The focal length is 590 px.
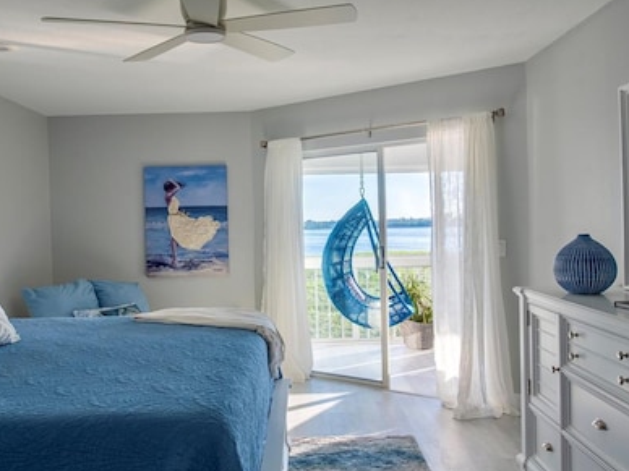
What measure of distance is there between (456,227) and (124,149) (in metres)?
2.96

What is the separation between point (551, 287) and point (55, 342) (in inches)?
107

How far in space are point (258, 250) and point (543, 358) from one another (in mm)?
2956

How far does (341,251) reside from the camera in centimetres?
486

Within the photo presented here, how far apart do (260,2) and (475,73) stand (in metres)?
1.99

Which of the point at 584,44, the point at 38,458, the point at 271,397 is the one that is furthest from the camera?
the point at 584,44

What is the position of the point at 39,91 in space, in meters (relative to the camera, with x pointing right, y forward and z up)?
(-2.01, 4.23, 1.06)

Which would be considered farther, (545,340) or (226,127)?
(226,127)

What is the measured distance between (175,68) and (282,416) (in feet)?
7.49

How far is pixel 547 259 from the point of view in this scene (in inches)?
145

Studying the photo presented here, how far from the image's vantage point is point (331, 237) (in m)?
4.89

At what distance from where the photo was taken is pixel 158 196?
16.9ft

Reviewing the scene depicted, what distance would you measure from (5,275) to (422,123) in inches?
131

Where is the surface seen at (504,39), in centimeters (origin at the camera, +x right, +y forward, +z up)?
(109, 341, 113)

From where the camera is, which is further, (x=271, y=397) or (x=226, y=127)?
(x=226, y=127)

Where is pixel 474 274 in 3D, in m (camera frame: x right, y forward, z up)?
(1.09, 4.06, -0.26)

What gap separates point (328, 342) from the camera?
207 inches

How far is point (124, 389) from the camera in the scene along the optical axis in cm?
171

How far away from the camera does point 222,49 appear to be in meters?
3.39

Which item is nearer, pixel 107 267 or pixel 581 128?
pixel 581 128

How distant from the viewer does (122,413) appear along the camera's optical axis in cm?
150

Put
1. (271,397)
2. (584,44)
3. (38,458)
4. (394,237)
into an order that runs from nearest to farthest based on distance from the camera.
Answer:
(38,458) < (271,397) < (584,44) < (394,237)

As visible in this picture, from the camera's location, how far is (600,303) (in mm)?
2308
